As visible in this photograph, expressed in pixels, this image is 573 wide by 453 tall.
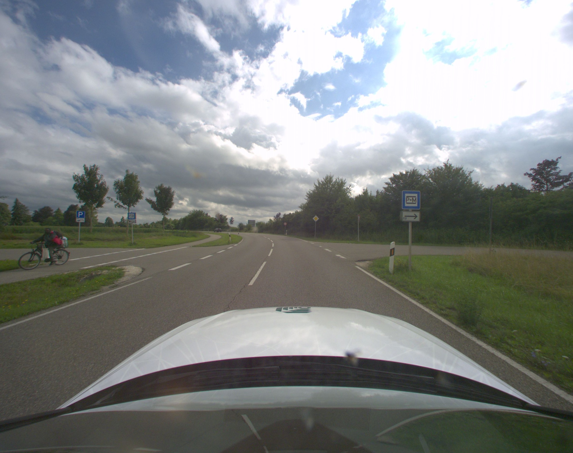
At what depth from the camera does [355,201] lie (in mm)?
31195

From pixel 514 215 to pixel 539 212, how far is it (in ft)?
6.17

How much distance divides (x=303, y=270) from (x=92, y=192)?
26.9 m

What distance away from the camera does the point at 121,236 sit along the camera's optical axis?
2341cm

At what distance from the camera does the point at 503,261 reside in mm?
6610

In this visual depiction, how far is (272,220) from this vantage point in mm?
65897

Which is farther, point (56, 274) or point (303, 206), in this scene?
point (303, 206)

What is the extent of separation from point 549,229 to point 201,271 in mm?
25057

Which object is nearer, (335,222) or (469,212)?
(469,212)

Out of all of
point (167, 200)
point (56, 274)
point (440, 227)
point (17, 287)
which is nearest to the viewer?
point (17, 287)

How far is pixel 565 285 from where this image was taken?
4807 millimetres

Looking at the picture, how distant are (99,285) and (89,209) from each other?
78.3 ft

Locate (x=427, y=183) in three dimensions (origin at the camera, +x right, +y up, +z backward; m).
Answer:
(14.35, 4.35, -22.40)

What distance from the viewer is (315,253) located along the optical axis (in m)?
12.1

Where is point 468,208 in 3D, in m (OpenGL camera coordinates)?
(16.79, 1.50, -20.17)

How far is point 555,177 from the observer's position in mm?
23311

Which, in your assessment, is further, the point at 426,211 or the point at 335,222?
the point at 335,222

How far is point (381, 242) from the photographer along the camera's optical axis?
19330 mm

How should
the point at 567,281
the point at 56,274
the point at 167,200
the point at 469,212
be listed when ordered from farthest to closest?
the point at 167,200
the point at 469,212
the point at 56,274
the point at 567,281

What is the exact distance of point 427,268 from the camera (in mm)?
7651

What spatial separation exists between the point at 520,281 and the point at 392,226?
824 inches

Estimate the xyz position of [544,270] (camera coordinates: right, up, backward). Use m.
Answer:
(7.01, -1.23, -5.91)

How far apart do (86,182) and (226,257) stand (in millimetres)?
21727
